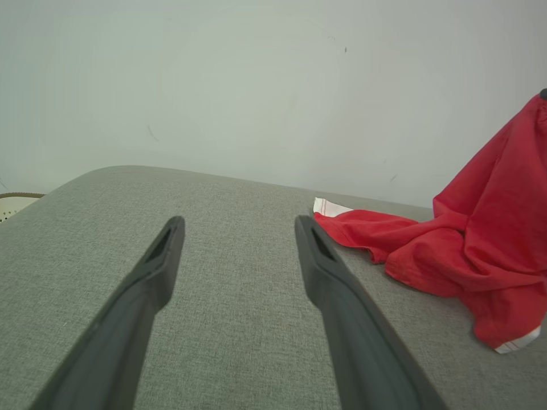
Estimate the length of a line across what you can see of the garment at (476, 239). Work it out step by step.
Real span ≈ 16.1 cm
Edge pixels: (450, 182), (526, 344)
Span in the image = √((526 - 450)² + (344 - 182)²) = 179 px
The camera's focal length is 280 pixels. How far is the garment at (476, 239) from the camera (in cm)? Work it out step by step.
Distance = focal length · real span / span in the image = 280 · 16.1 / 179 = 25.2 cm
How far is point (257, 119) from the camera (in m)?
0.602
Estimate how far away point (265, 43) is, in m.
0.543
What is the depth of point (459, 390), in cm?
18.5
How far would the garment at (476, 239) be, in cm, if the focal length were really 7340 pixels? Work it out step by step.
Distance = focal length · real span / span in the image = 7340 · 16.1 / 179 = 660.2 cm
